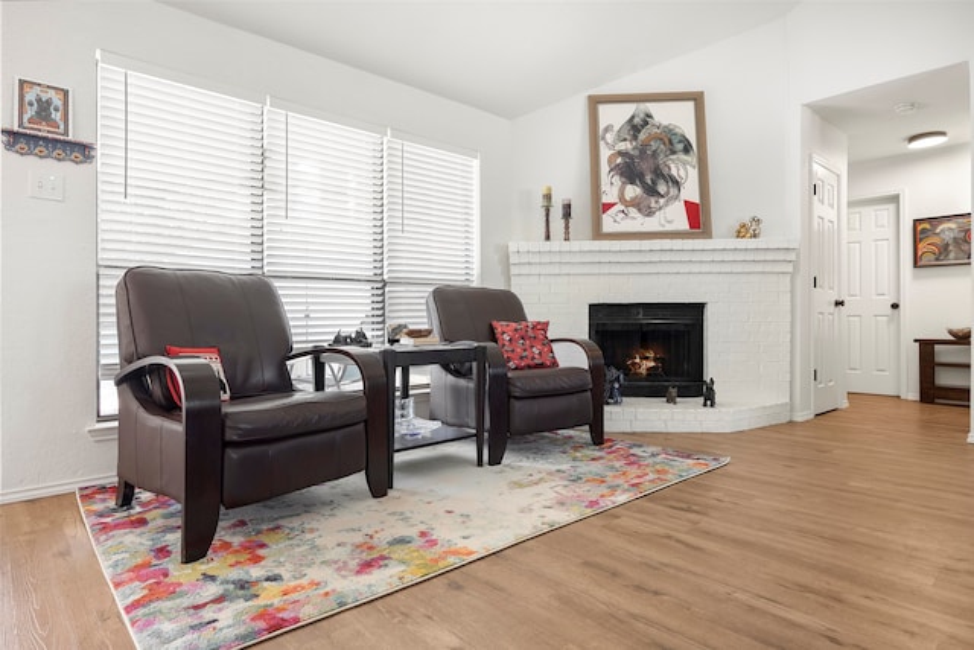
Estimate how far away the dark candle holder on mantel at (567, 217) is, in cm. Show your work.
Opposite edges: (566, 198), (566, 241)
Real size ≈ 36.3 cm
Size in pixels = 241 - 198 = 43 px
Focal length ≈ 580 px
Depth = focal length × real size / size in pixels = 580 × 36.3 / 43 = 489.6 cm
